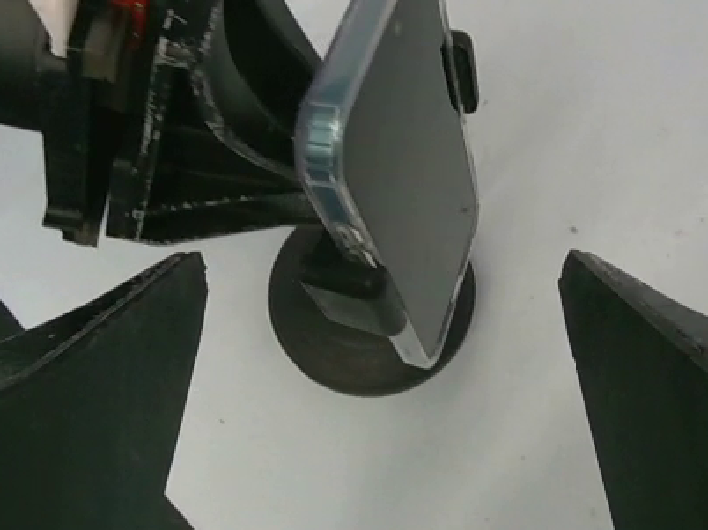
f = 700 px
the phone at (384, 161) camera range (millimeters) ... 189
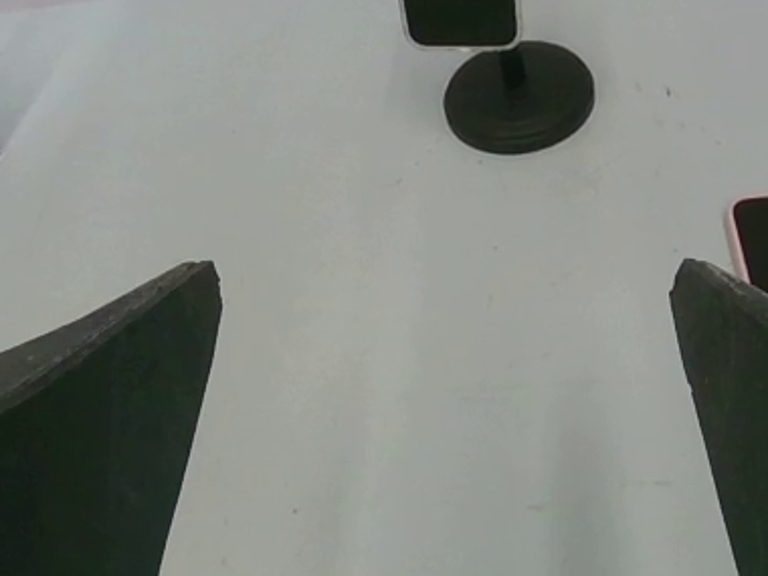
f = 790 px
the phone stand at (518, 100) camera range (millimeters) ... 567
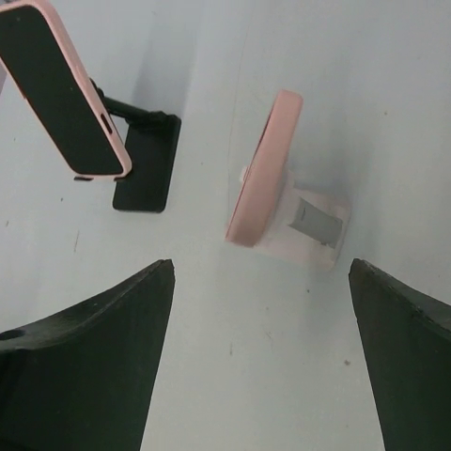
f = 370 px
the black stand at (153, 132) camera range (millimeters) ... 420
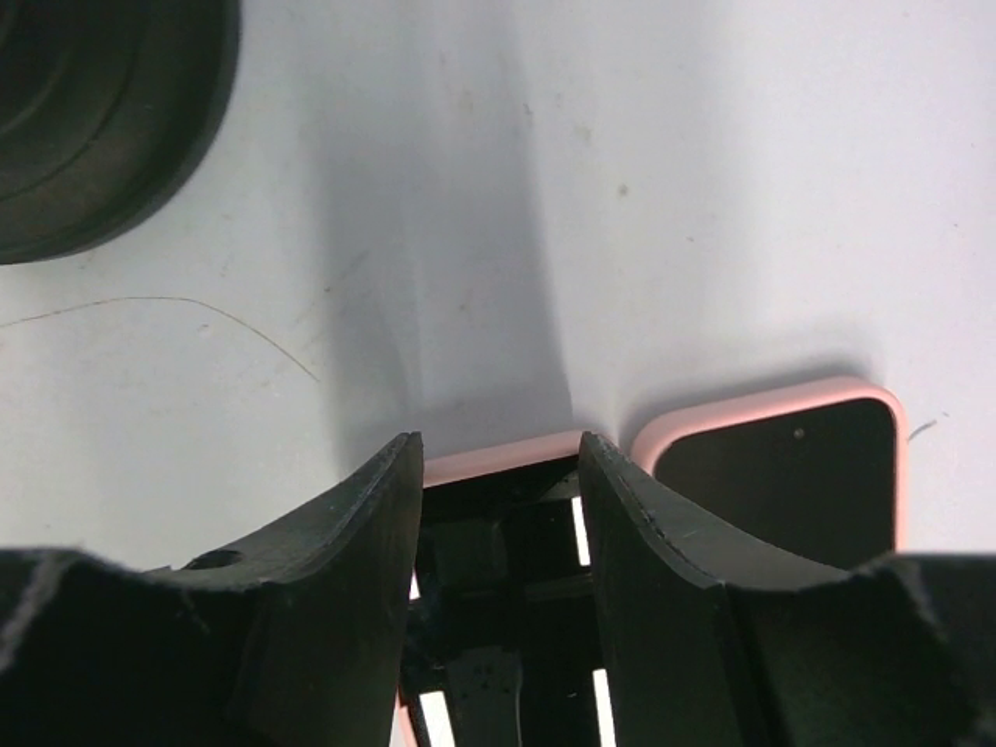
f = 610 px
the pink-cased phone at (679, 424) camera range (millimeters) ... 159
